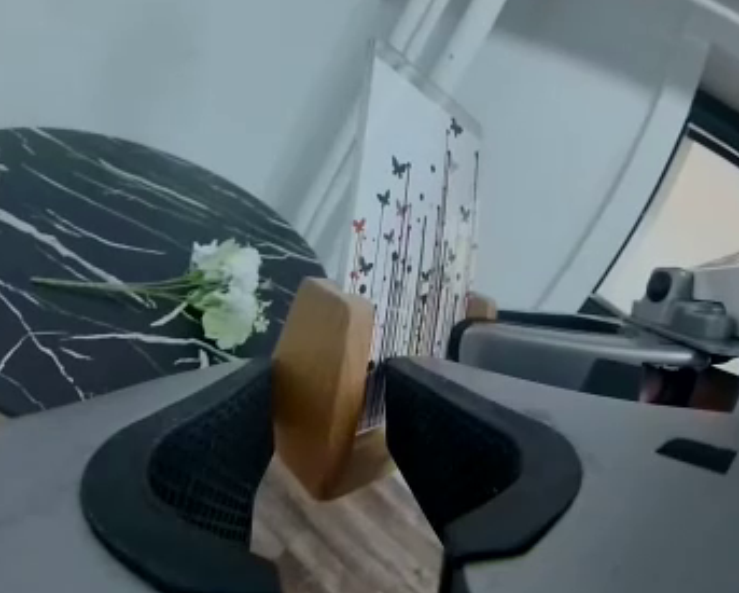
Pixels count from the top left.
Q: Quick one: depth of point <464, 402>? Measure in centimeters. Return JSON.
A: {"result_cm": 8.9}
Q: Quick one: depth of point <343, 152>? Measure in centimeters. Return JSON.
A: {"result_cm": 90.4}
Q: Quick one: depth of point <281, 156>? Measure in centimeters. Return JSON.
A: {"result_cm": 111.2}
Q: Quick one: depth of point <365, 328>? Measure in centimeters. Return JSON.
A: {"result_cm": 10.8}
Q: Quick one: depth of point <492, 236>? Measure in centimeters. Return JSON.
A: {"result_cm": 93.5}
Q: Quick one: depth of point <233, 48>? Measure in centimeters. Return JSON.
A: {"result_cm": 68.0}
